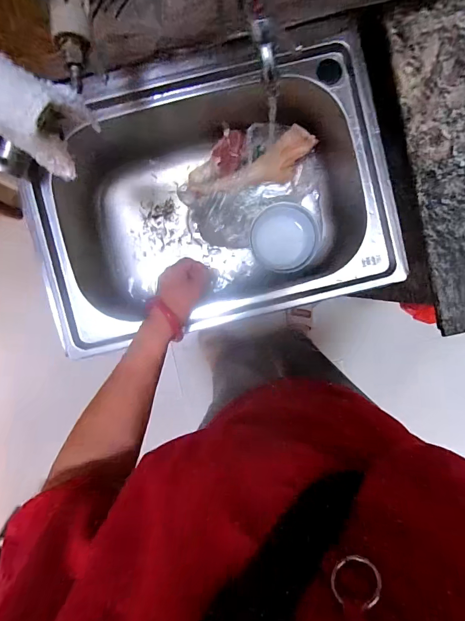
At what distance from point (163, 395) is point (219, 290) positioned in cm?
67.0

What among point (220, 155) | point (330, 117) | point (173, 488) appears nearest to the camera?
point (173, 488)

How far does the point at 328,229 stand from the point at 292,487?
1.717ft

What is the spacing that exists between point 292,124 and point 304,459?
566 mm

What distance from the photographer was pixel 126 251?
70.0 centimetres

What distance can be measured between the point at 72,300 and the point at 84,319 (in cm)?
3.5

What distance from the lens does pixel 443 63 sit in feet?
1.626

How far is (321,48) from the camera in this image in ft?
1.671

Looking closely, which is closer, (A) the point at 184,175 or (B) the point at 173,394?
(A) the point at 184,175

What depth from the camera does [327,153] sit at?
620mm

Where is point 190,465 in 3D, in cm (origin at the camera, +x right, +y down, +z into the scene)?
(-3.1, 11.6, 27.4)

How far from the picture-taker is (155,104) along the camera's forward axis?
0.532m

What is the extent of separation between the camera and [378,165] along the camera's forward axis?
520 mm

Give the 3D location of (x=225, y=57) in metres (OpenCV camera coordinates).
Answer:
(-0.010, -0.370, 0.511)

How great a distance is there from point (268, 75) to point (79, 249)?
17.72 inches

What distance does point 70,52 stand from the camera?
0.329 m

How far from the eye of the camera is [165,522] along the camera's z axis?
0.775ft

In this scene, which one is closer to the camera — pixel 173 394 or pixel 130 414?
pixel 130 414

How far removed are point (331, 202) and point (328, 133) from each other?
0.117 meters

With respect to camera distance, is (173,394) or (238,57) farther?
(173,394)

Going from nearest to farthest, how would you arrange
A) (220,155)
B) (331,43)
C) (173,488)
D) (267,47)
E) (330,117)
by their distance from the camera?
(173,488) < (267,47) < (331,43) < (330,117) < (220,155)

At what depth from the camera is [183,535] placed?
22.5 cm

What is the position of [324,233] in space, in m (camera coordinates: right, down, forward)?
(0.176, -0.148, 0.679)
